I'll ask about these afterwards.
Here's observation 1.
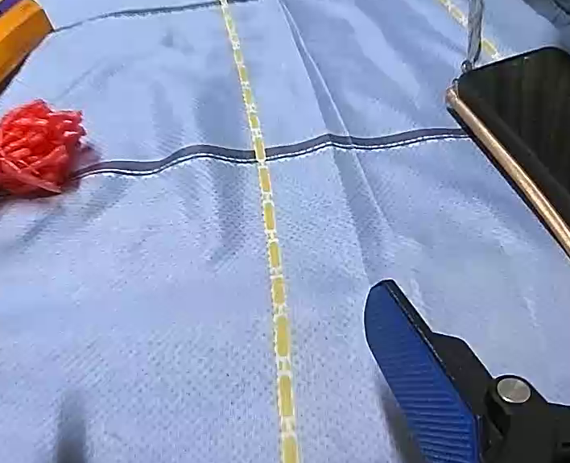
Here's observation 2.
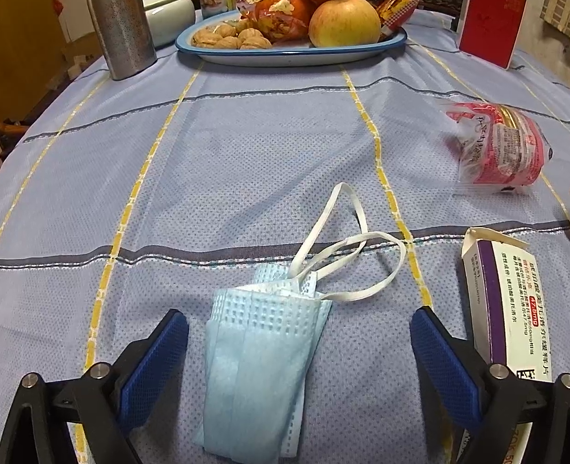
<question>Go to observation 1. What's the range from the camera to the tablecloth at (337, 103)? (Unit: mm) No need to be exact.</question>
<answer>Looks like 245 millimetres.</answer>
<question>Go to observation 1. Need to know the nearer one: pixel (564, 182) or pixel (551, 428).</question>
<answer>Pixel (551, 428) is closest.</answer>
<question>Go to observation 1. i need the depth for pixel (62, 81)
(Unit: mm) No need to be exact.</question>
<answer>I'd say 263 millimetres.</answer>
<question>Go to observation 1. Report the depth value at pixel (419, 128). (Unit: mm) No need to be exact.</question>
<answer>Depth: 232 millimetres.</answer>
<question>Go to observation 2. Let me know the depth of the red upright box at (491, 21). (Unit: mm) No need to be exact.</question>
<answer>That's 252 millimetres.</answer>
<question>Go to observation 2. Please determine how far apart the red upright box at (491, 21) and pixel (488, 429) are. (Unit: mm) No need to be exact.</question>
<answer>494 millimetres</answer>
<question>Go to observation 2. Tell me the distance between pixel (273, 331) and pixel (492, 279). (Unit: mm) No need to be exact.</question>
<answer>Looks like 89 millimetres.</answer>
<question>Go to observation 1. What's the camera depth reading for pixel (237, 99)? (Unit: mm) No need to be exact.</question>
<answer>About 247 millimetres.</answer>
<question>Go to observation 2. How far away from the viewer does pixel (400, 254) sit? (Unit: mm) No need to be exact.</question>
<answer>About 128 millimetres.</answer>
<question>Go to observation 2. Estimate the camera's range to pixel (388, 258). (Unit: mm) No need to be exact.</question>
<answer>It's roughly 128 millimetres from the lens.</answer>
